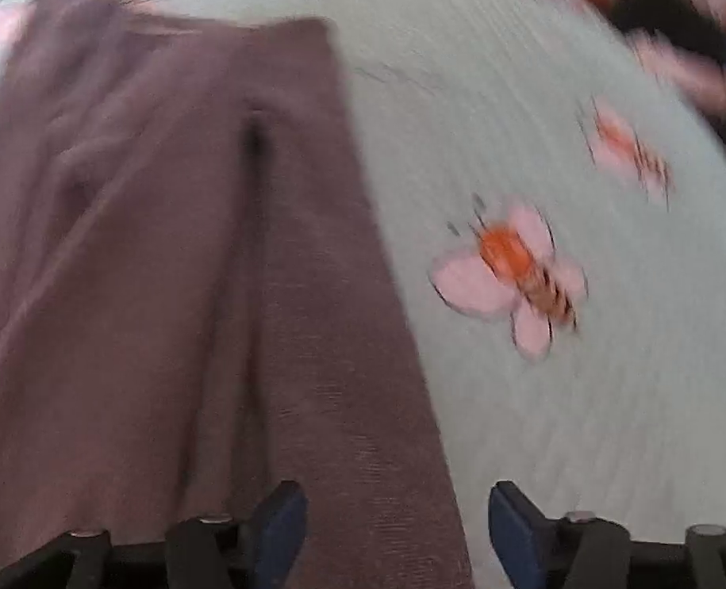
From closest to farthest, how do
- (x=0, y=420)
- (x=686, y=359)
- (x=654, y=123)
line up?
(x=0, y=420) < (x=686, y=359) < (x=654, y=123)

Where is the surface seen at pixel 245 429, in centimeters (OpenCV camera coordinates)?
(-4.7, 5.3, 22.8)

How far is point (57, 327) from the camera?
19.5 centimetres

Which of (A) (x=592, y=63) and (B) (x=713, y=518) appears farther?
(A) (x=592, y=63)

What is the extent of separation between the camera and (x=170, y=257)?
0.234 m

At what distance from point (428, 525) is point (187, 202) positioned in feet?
0.559

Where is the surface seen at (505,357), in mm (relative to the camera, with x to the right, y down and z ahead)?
(78, 34, 319)

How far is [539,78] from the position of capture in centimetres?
61.8

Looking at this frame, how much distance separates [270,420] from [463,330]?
0.131 meters

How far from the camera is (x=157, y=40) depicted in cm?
33.6

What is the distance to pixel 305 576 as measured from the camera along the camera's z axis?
19.6 cm

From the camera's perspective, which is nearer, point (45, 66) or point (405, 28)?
point (45, 66)

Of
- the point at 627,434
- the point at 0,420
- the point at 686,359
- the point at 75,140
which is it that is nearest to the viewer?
the point at 0,420

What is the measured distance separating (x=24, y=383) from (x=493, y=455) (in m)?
0.209

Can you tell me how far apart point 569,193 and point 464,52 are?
21.0 centimetres

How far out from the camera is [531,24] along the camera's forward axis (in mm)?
751

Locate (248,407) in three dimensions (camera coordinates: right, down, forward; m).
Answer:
(-0.047, 0.045, 0.235)

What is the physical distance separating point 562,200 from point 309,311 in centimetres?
28.3

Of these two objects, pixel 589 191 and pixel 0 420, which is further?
pixel 589 191

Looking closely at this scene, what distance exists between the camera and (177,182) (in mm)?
252

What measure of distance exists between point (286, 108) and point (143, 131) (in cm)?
9.6

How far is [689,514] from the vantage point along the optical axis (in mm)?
299

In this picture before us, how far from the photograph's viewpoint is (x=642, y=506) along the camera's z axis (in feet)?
0.950
